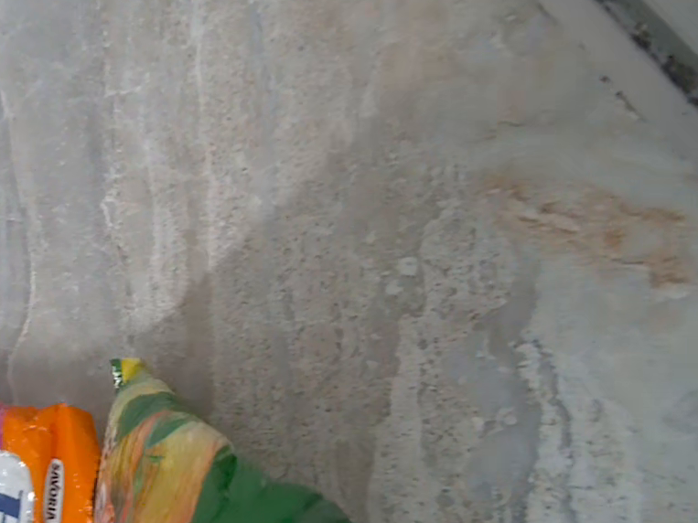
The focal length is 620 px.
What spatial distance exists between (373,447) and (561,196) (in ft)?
0.28

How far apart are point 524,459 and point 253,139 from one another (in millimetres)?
134

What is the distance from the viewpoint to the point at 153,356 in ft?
0.74

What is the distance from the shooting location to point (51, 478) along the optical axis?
206 millimetres

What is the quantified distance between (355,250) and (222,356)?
0.06m

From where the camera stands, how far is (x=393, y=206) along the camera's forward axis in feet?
0.68

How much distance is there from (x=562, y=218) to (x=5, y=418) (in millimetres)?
199

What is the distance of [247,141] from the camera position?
230 millimetres

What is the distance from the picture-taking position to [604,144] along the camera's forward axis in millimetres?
193

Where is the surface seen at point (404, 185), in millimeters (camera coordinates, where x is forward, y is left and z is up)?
(208, -15, 21)

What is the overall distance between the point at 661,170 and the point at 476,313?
0.184 feet

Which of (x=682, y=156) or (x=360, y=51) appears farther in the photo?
(x=360, y=51)

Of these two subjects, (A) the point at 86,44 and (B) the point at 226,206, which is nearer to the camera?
(B) the point at 226,206

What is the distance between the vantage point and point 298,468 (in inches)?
7.84

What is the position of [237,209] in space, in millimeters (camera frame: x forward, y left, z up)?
(225, 43, 17)

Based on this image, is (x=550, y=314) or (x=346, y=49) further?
(x=346, y=49)

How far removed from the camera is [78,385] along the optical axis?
235 mm

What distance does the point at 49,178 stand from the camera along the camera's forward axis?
26.1cm

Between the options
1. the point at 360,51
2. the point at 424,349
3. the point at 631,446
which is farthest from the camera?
the point at 360,51

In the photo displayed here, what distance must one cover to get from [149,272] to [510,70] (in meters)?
0.14

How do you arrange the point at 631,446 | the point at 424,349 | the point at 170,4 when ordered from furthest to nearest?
the point at 170,4
the point at 424,349
the point at 631,446

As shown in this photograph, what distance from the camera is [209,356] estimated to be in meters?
0.22

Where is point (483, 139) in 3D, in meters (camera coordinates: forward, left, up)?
(0.203, -0.037, 0.033)
